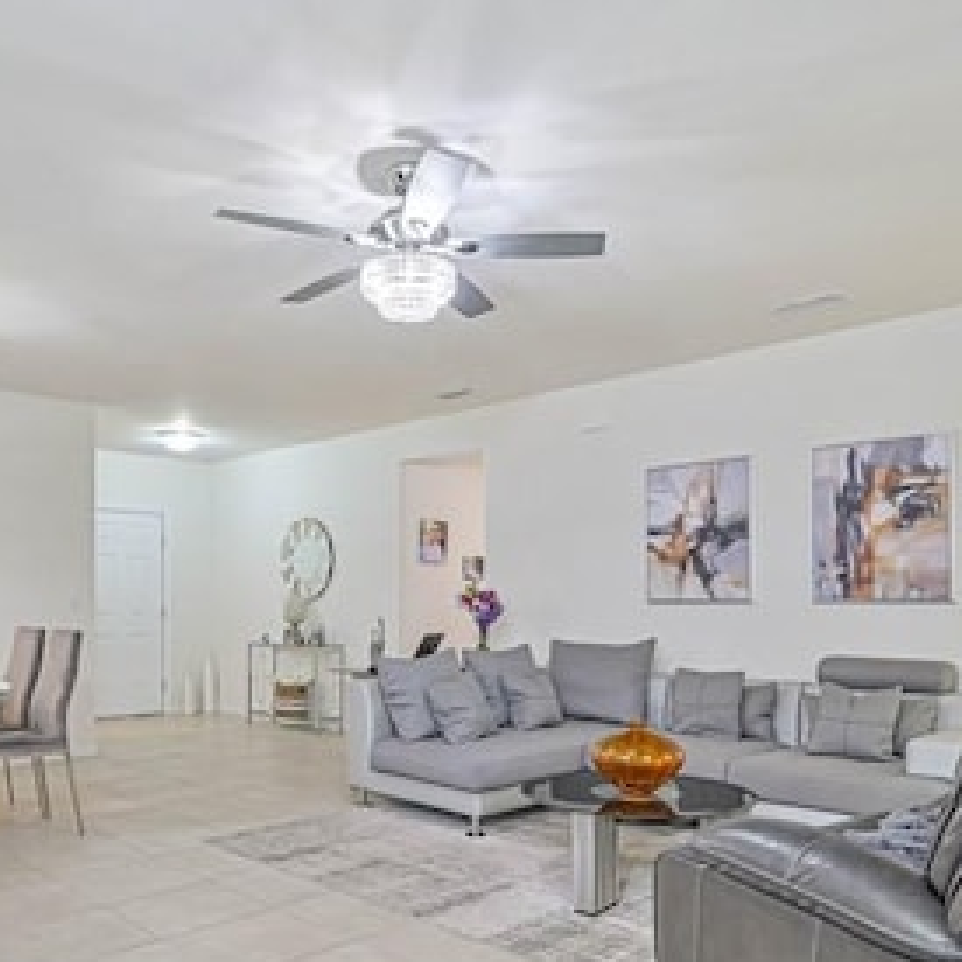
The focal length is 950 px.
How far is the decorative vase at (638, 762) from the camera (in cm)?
348.0
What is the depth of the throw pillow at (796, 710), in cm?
498.8
